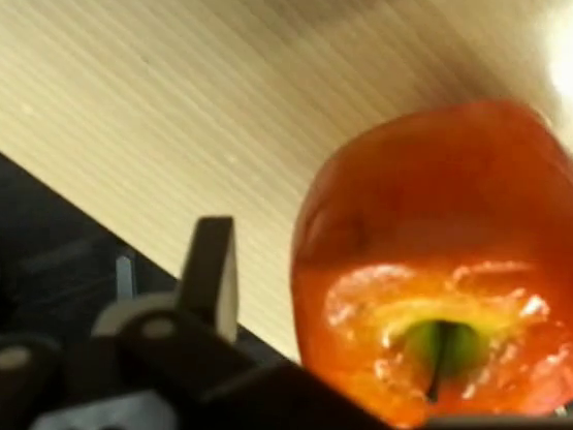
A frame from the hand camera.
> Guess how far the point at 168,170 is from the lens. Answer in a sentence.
The camera depth at the point at 168,170 is 22.5 centimeters.
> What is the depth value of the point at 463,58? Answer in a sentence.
The z-distance from the camera to the point at 463,58 is 19.9 centimeters.
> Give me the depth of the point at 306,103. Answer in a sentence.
Along the camera's viewing axis, the point at 306,103 is 20.9 centimeters out.
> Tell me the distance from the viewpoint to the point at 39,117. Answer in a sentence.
Along the camera's viewing axis, the point at 39,117 is 21.9 centimeters out.
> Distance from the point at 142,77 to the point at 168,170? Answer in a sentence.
The vector from the point at 168,170 to the point at 142,77 has a length of 3.0 centimeters.
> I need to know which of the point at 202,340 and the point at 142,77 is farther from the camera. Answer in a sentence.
Comparing the point at 142,77 and the point at 202,340, the more distant object is the point at 142,77.
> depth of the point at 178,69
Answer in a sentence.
Looking through the camera, the point at 178,69 is about 20.7 centimeters away.
